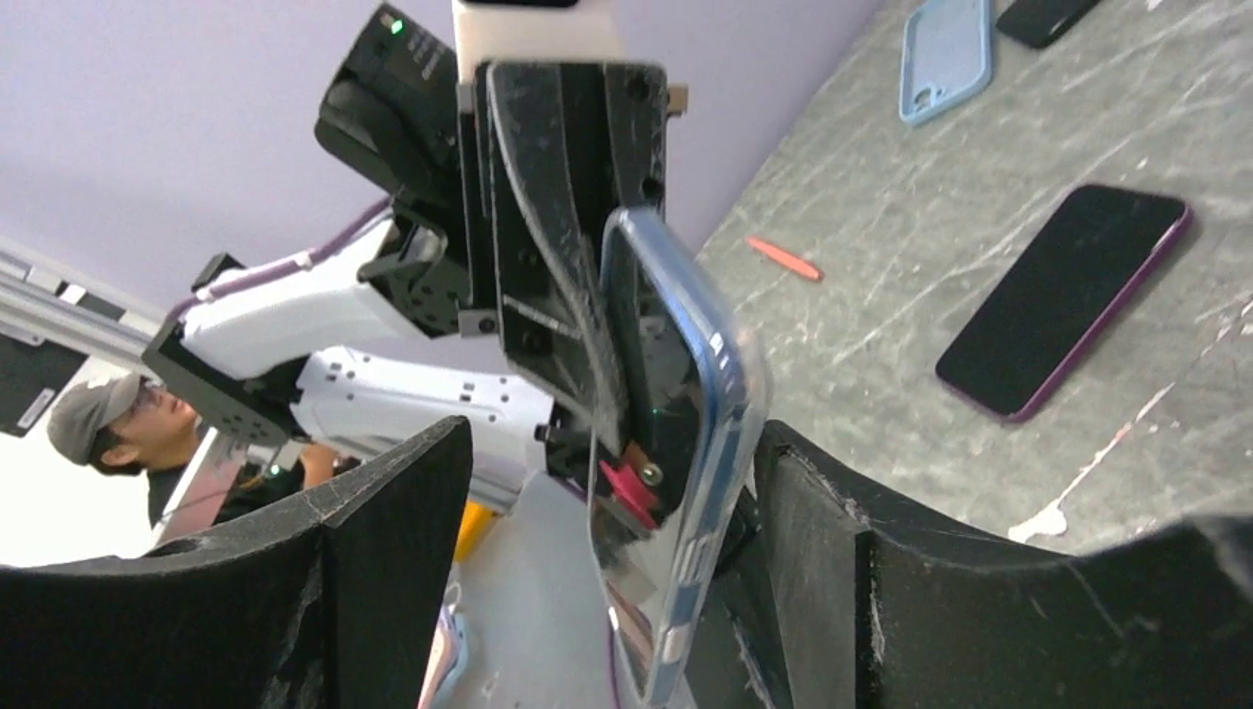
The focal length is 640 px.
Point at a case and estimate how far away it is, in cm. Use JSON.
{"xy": [946, 52], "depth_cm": 55.7}
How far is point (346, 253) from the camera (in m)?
0.374
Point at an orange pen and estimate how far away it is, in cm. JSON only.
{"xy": [772, 251], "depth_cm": 62.7}
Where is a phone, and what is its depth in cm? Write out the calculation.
Pixel: (1107, 237)
Endpoints: (975, 402), (1141, 194)
Size in the image = √((1141 - 975)² + (402 - 194)²) = 266 px
True size ≈ 14.4 cm
Distance from the camera = focal length × true size / size in the image = 640 × 14.4 / 266 = 34.6 cm
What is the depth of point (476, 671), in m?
0.716
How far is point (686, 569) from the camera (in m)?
0.151
